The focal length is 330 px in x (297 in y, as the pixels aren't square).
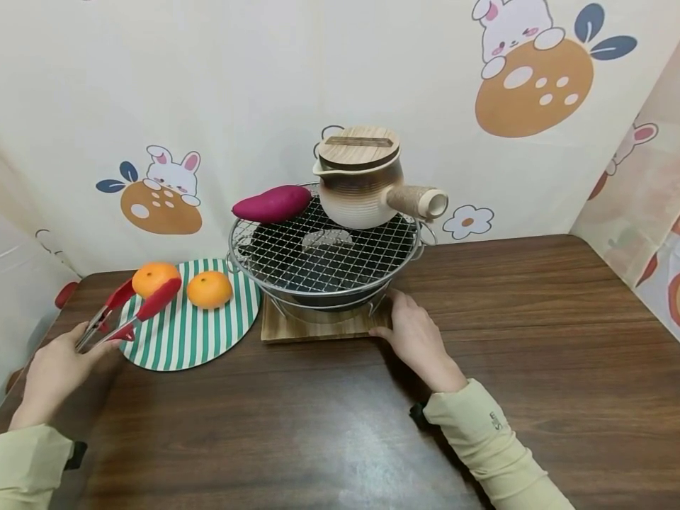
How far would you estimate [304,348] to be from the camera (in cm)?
51.1

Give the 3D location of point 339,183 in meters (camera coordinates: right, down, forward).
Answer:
(-0.001, -0.098, 0.410)

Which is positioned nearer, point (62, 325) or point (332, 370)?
point (332, 370)

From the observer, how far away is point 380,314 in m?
0.520

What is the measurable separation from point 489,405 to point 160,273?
1.635 feet

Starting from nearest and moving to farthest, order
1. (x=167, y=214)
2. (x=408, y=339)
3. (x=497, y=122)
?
(x=408, y=339) → (x=497, y=122) → (x=167, y=214)

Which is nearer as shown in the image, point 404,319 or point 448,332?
point 404,319

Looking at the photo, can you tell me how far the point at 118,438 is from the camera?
1.371 ft

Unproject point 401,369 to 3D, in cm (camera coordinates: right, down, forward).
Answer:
(8.9, 18.6, 49.0)

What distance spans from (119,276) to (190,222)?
273mm

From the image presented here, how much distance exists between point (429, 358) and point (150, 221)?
50.0 centimetres

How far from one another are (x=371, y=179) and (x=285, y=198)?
0.123 metres

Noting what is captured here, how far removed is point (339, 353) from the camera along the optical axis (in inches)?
19.99

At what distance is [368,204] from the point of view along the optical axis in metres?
0.413

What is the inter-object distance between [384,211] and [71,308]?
2.013 feet

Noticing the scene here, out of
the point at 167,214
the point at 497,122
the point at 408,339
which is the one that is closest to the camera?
the point at 408,339

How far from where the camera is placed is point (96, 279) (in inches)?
25.11

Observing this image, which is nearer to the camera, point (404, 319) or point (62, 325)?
point (404, 319)

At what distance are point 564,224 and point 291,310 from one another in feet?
1.787

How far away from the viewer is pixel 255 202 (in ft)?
1.465

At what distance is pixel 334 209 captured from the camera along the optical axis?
439 millimetres

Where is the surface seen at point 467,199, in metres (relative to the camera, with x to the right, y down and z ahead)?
(0.223, -0.108, 0.597)

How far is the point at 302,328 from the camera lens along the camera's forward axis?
505 mm
